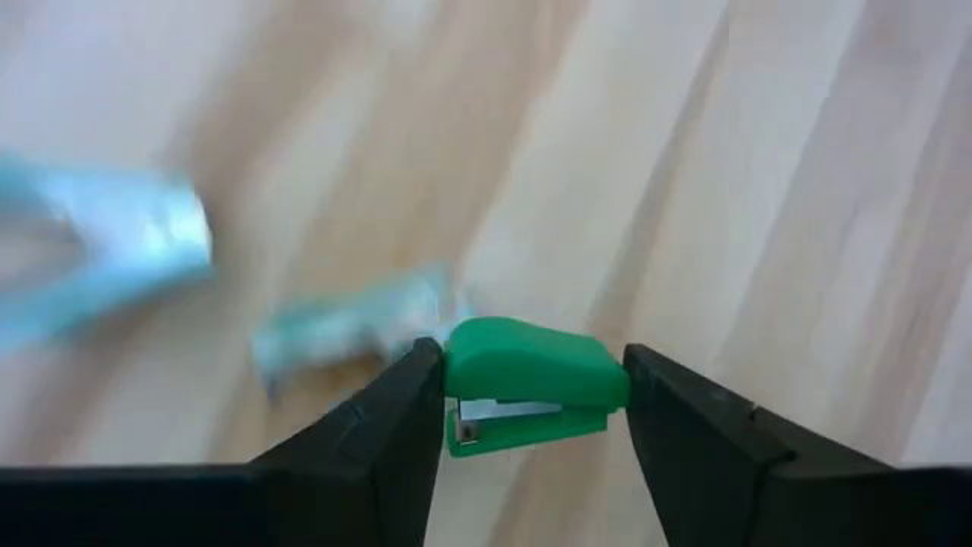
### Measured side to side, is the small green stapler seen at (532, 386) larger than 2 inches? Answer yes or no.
no

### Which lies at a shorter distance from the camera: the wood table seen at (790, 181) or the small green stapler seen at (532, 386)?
the small green stapler

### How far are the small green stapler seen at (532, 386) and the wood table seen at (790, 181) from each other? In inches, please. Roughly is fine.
about 7 inches

